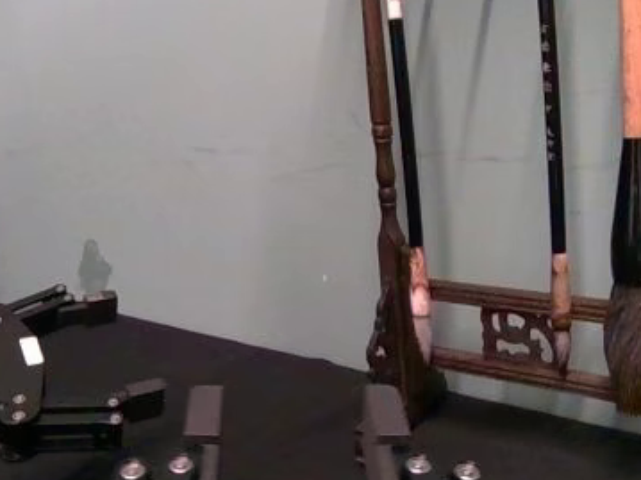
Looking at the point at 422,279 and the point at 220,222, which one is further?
the point at 220,222

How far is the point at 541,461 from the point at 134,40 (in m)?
0.488

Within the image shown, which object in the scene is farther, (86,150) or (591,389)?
(86,150)

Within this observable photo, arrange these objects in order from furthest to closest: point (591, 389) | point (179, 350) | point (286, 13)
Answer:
point (179, 350) > point (286, 13) > point (591, 389)

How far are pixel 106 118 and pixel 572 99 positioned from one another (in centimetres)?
46.4

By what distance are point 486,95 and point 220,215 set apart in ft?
0.915

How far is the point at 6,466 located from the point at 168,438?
0.381 ft

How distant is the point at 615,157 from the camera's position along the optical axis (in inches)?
16.58

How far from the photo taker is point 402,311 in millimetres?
455

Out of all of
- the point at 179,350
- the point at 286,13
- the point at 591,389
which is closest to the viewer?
the point at 591,389

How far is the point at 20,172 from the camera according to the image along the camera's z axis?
2.727ft

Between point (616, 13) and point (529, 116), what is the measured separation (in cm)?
7.8

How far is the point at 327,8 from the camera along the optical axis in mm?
510

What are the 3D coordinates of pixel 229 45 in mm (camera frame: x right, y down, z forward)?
(-77, -163, 576)

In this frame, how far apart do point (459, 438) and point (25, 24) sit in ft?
2.020

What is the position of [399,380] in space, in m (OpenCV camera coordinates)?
(0.050, 0.091, 0.471)

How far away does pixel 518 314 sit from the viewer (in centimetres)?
42.0

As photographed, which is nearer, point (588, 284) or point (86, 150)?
point (588, 284)

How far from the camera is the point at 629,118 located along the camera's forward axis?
13.30 inches

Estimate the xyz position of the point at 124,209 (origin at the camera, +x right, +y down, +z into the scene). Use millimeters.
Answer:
(-207, -32, 727)

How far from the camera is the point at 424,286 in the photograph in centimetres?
43.4

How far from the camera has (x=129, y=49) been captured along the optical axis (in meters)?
0.650

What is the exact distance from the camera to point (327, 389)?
554 mm
